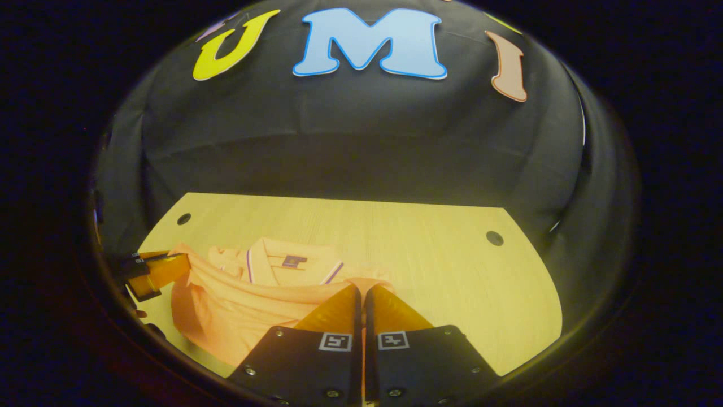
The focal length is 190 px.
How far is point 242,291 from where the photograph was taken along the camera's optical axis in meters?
0.18

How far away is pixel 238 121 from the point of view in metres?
0.33

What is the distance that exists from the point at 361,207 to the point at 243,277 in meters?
0.31

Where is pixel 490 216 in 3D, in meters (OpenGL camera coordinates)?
(0.361, -0.028, -0.417)

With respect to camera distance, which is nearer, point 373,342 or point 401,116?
point 373,342

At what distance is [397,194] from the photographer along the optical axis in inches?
18.13

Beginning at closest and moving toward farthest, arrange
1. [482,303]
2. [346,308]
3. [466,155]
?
1. [346,308]
2. [482,303]
3. [466,155]

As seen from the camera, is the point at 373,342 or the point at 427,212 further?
the point at 427,212

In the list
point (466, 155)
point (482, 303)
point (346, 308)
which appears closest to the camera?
point (346, 308)

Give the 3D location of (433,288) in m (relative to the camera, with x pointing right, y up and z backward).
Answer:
(0.119, -0.150, -0.257)

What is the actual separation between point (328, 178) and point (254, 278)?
12.06 inches

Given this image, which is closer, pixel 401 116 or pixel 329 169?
pixel 401 116

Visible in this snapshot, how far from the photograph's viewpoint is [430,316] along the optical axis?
0.21m

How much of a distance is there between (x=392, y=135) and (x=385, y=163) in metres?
0.08

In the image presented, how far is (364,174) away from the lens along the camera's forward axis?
0.43m

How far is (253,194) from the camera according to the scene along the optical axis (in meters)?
0.46

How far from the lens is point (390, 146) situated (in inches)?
15.23

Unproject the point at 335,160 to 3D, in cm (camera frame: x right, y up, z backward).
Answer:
(-6.3, 12.6, -41.0)

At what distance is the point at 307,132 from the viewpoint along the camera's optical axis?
1.199 ft

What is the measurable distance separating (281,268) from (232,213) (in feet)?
0.79

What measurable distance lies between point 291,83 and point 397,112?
0.835 ft

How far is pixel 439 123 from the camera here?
1.126ft

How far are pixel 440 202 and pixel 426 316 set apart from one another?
1.146ft
